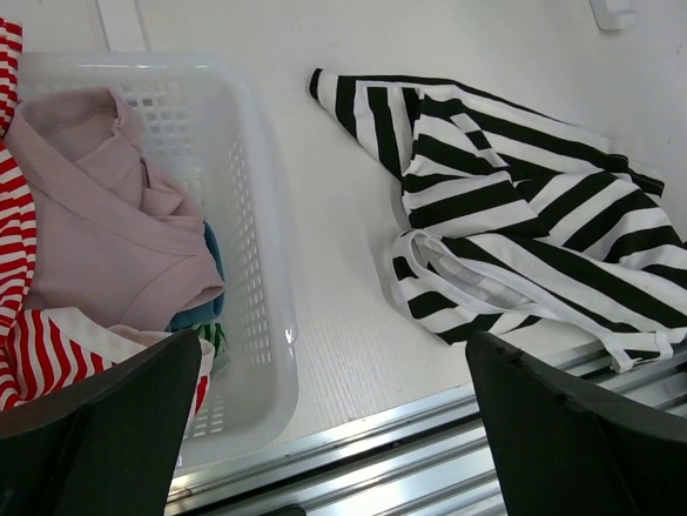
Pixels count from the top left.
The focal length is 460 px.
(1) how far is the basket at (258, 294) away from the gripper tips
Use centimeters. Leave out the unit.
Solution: 16.1
